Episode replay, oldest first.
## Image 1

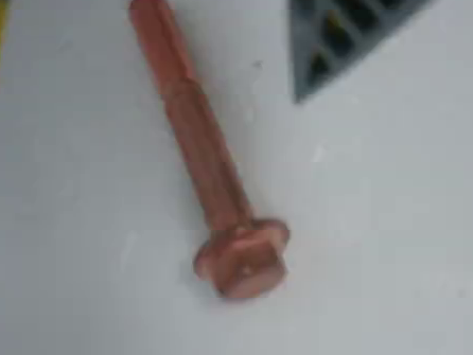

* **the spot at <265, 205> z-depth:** 20.7 centimetres.
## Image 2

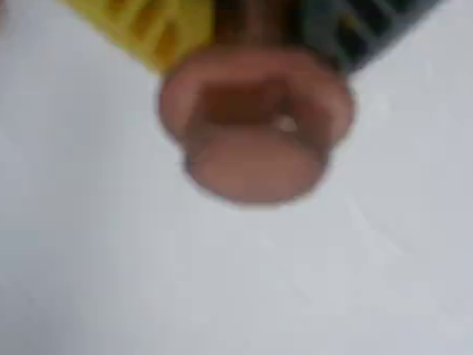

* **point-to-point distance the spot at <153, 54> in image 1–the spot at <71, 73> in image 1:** 3.2 centimetres.
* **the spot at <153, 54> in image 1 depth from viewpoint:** 18.6 centimetres.
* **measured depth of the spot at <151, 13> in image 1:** 18.5 centimetres.
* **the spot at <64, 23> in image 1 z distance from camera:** 18.6 centimetres.
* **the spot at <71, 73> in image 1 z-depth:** 18.9 centimetres.
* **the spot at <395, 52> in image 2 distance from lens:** 17.7 centimetres.
